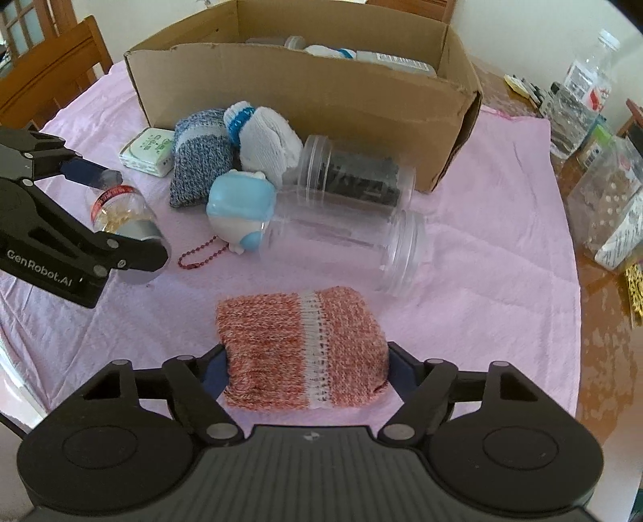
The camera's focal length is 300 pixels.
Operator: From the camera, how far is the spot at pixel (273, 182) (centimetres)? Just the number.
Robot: 18.2
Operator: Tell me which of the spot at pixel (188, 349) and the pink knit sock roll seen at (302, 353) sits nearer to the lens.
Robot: pink knit sock roll seen at (302, 353)
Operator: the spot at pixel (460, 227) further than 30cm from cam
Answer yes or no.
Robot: no
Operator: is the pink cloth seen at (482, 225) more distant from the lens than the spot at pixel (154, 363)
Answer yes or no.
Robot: yes
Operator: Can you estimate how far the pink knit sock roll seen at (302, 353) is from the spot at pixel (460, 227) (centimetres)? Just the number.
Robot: 17.1
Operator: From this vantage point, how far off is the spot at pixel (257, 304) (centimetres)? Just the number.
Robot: 13.8
